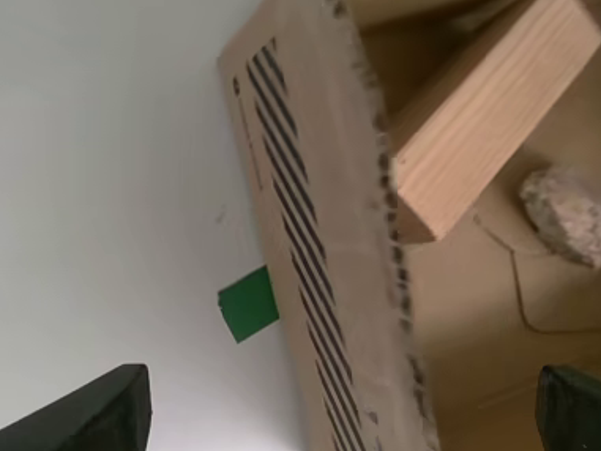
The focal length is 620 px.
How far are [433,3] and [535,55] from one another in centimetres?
5.5

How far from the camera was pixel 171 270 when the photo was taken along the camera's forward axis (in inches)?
12.23

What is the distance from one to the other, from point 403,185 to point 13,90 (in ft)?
0.60

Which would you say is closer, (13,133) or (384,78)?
(13,133)

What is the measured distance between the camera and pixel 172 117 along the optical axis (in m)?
0.31

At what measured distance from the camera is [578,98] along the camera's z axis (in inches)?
15.71

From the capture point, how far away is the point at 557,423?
97mm

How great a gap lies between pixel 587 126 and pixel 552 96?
116 mm

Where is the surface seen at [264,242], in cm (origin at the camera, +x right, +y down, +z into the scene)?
(-1.9, 0.8, 31.9)

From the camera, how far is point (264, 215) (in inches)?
12.14

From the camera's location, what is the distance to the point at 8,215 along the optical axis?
28.5 cm

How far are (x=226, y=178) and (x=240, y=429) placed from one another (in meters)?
0.13

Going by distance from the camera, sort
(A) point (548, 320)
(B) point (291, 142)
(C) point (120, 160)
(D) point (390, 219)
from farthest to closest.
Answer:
(A) point (548, 320), (C) point (120, 160), (B) point (291, 142), (D) point (390, 219)

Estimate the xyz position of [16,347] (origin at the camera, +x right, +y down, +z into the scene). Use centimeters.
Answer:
(-13.3, 5.7, 28.3)

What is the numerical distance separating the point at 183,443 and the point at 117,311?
76mm

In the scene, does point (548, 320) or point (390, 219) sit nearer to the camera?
point (390, 219)

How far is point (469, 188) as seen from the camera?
0.915 ft

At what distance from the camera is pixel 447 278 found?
35.8 cm

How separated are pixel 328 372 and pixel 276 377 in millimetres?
58

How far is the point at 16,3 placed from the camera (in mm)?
290

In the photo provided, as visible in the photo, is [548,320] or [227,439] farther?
[548,320]

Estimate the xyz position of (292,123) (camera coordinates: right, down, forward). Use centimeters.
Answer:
(-0.3, -4.0, 24.9)

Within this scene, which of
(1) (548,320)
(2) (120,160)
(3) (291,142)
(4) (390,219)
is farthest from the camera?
(1) (548,320)
